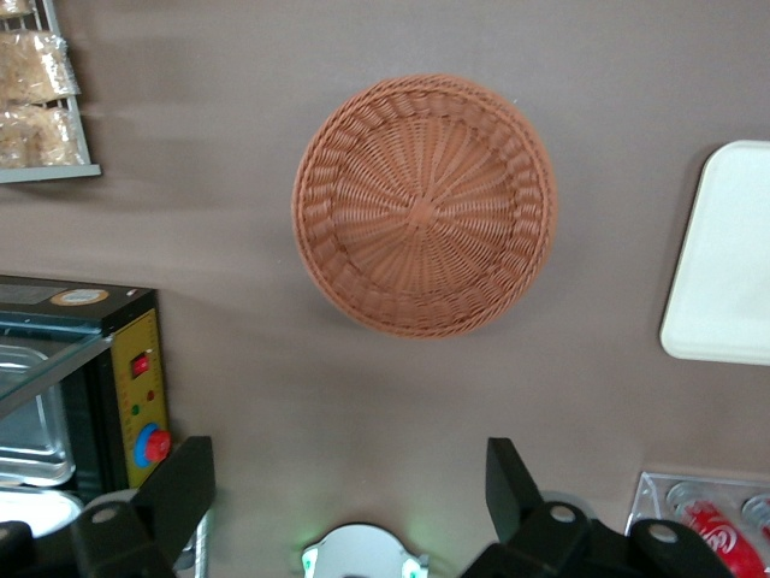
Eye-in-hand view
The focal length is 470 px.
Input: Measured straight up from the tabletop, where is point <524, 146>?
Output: Roughly 5.7 cm.
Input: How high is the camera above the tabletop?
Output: Roughly 57.8 cm.
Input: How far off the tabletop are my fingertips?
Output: Roughly 44.0 cm.
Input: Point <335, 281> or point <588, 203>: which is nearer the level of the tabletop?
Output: Point <588, 203>.
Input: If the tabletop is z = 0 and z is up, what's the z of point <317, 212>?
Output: Roughly 3.3 cm.
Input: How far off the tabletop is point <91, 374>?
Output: Roughly 13.2 cm.
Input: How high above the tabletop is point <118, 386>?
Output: Roughly 10.8 cm.
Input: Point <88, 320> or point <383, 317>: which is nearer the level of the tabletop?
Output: Point <383, 317>.
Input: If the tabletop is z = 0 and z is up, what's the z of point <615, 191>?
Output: Roughly 0.0 cm.
